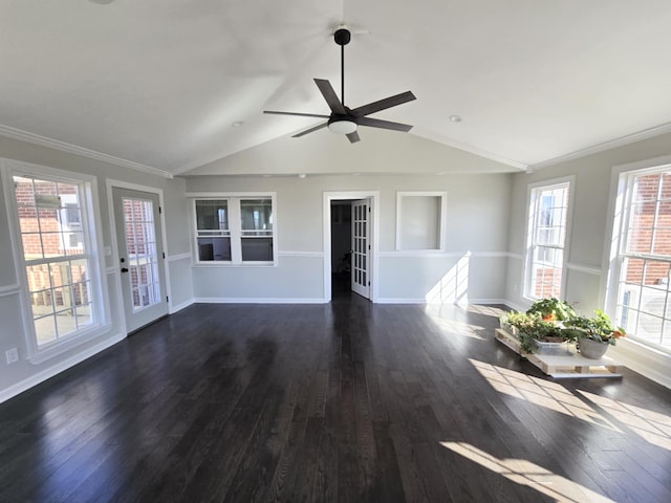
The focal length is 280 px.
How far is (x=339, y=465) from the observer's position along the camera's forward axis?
179 cm

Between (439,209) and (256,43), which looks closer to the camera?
(256,43)

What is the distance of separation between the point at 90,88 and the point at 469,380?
424 centimetres

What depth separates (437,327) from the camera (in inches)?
163

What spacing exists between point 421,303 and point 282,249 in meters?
2.81

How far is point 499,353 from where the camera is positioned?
3301mm

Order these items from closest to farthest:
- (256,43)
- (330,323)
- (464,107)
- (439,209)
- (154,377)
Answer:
(256,43)
(154,377)
(464,107)
(330,323)
(439,209)

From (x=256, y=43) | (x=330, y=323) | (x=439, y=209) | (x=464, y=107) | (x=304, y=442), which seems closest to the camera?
(x=304, y=442)

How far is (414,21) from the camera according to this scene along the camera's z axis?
7.22 feet

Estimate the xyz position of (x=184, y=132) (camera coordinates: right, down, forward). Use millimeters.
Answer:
(-1899, -1492, 3566)

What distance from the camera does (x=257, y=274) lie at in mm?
5449

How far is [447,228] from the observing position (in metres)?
5.20

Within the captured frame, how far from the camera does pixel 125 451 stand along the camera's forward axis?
1.92 m

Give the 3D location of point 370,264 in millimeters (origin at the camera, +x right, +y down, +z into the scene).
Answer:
(672, 251, 5441)

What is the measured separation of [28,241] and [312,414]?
3160mm

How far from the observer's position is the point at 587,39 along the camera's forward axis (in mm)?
2035

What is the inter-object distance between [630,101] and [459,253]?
121 inches

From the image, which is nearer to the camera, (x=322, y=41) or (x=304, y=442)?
(x=304, y=442)

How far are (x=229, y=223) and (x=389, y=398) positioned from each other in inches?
167

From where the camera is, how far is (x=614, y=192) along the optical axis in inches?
123

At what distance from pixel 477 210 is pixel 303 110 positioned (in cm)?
346

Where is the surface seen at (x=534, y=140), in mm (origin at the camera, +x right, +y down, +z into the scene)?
(2610, -1453, 3738)

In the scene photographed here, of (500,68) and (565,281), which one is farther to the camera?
(565,281)
